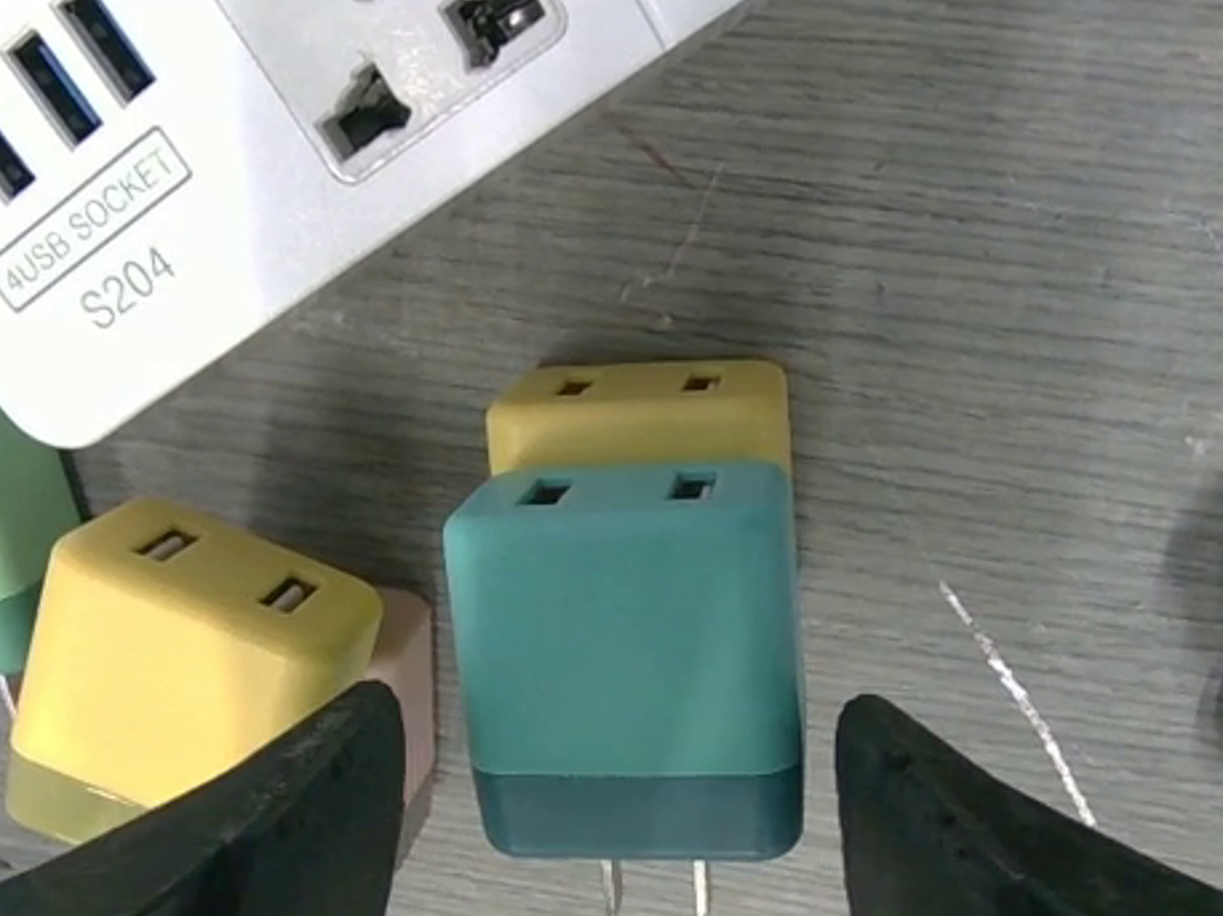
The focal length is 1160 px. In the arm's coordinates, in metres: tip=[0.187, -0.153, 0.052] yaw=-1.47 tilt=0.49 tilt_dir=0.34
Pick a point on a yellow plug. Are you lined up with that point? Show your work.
Yellow plug: pixel (636, 415)
Where the gripper would land: (613, 716)
Gap right in the picture ≈ 0.002 m
Gap up in the picture ≈ 0.035 m
Picture right, in the arm's axes = (cos(yaw), sin(yaw)) = (cos(-1.47), sin(-1.47)) = (0.101, -0.995)
Picture up, in the arm's axes = (-sin(yaw), cos(yaw)) = (0.995, 0.101)
Move = gap right × picture right + gap up × picture up = 0.002 × (0.101, -0.995) + 0.035 × (0.995, 0.101) = (0.035, 0.002) m
New position = tip + move = (0.187, -0.153) + (0.035, 0.002) = (0.222, -0.151) m
Length of the move = √(0.035² + 0.002²) = 0.035 m
Lined up (within 0.02 m)? 0.035 ≥ 0.02, so no
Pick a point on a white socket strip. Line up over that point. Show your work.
White socket strip: pixel (276, 118)
Where the gripper would land: (613, 716)
Gap right in the picture ≈ -0.041 m
Gap up in the picture ≈ 0.071 m
Picture right, in the arm's axes = (cos(yaw), sin(yaw)) = (cos(-1.47), sin(-1.47)) = (0.101, -0.995)
Picture up, in the arm's axes = (-sin(yaw), cos(yaw)) = (0.995, 0.101)
Move = gap right × picture right + gap up × picture up = -0.041 × (0.101, -0.995) + 0.071 × (0.995, 0.101) = (0.067, 0.048) m
New position = tip + move = (0.187, -0.153) + (0.067, 0.048) = (0.254, -0.105) m
Length of the move = √(0.067² + 0.048²) = 0.082 m
Lined up before the move (within 0.02 m)? 0.082 ≥ 0.02, so no
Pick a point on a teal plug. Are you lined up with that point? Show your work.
Teal plug: pixel (626, 642)
Where the gripper would land: (613, 716)
Gap right in the picture ≈ 0.004 m
Gap up in the picture ≈ 0.016 m
Picture right, in the arm's axes = (cos(yaw), sin(yaw)) = (cos(-1.47), sin(-1.47)) = (0.101, -0.995)
Picture up, in the arm's axes = (-sin(yaw), cos(yaw)) = (0.995, 0.101)
Move = gap right × picture right + gap up × picture up = 0.004 × (0.101, -0.995) + 0.016 × (0.995, 0.101) = (0.016, -0.002) m
New position = tip + move = (0.187, -0.153) + (0.016, -0.002) = (0.203, -0.155) m
Length of the move = √(0.016² + (-0.002)²) = 0.016 m
Lined up (within 0.02 m)? 0.016 < 0.02, so yes
